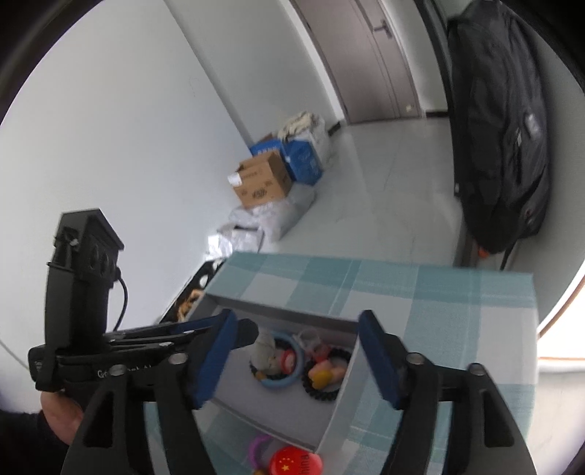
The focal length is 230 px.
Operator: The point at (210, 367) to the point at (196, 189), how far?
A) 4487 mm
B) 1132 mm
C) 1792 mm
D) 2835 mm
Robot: B
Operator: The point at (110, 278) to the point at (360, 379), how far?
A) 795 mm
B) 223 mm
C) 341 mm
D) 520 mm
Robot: B
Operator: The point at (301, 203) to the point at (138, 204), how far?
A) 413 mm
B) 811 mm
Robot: B
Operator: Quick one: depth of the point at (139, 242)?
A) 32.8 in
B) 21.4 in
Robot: A
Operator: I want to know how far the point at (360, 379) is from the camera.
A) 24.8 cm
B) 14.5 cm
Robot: B
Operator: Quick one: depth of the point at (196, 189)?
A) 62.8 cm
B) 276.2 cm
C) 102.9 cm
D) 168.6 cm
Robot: C
